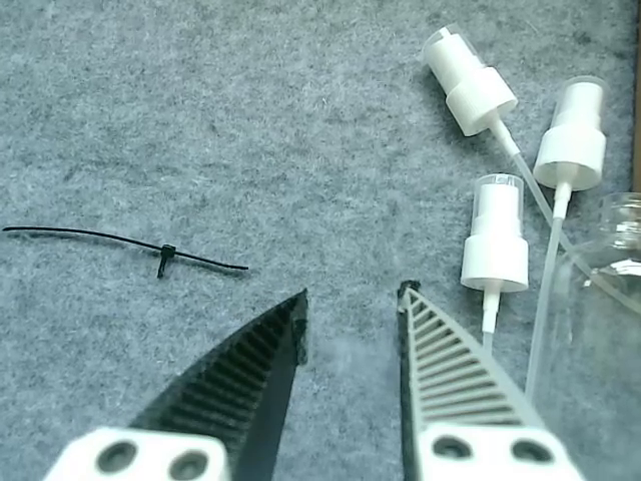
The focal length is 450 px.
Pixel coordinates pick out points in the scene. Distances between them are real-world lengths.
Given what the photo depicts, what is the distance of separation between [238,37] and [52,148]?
0.099 metres

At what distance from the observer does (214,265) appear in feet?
0.612

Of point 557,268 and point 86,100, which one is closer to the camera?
point 557,268

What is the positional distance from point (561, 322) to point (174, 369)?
0.488 ft

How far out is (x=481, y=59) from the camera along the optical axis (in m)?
0.198

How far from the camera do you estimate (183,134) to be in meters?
0.202

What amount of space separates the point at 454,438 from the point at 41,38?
0.254 metres

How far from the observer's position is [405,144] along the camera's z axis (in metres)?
0.192

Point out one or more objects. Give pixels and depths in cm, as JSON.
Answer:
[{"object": "spray tops", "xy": [495, 235], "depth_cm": 16.1}]

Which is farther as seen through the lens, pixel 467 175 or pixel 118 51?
pixel 118 51

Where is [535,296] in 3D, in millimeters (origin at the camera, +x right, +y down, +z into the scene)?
(82, 21, 172)

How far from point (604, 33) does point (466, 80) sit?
0.076 meters

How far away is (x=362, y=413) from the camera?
0.551 ft

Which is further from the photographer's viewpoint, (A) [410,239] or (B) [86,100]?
(B) [86,100]

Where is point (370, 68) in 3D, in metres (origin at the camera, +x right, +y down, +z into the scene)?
(0.022, -0.076, 0.202)

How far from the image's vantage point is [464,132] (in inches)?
7.01

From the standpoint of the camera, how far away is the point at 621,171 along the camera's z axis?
18.1 cm

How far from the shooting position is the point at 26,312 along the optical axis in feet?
0.622
